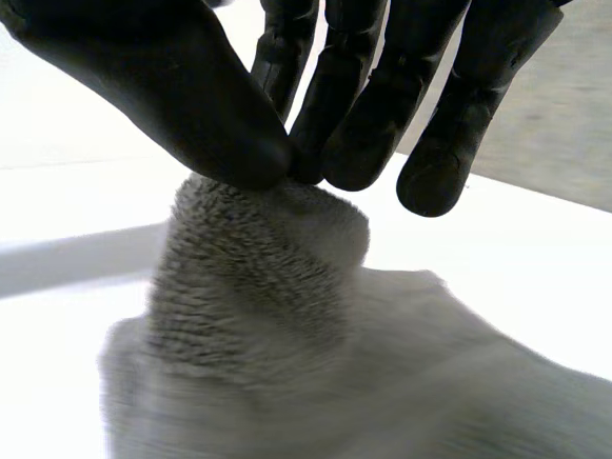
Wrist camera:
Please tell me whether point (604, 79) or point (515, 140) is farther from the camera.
point (515, 140)

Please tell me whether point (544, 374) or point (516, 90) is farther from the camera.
point (516, 90)

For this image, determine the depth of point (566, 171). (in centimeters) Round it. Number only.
56

